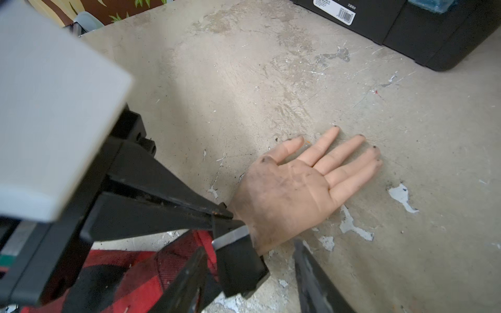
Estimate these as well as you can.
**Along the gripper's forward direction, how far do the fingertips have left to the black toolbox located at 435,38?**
That'd be 216mm.

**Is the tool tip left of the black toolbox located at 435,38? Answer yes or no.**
Yes

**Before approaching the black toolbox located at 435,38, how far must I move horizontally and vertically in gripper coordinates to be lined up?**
Move 248mm right and 115mm up.

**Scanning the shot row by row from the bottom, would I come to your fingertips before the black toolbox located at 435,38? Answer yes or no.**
Yes.

